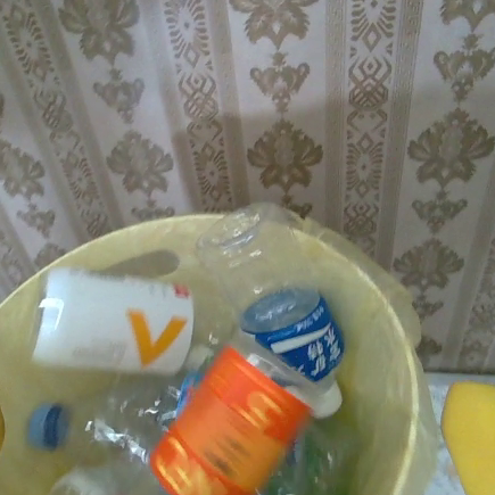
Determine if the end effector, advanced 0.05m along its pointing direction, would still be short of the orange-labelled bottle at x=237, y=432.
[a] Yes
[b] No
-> [a] Yes
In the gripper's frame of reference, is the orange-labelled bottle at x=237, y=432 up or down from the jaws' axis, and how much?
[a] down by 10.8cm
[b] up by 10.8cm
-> [a] down by 10.8cm
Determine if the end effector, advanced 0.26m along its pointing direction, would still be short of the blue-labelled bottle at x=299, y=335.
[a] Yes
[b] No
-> [b] No
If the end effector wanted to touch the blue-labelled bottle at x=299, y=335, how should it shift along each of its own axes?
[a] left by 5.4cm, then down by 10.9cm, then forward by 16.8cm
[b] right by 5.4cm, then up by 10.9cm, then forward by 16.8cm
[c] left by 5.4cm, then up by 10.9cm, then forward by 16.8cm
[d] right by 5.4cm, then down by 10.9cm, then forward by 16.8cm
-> [d] right by 5.4cm, then down by 10.9cm, then forward by 16.8cm
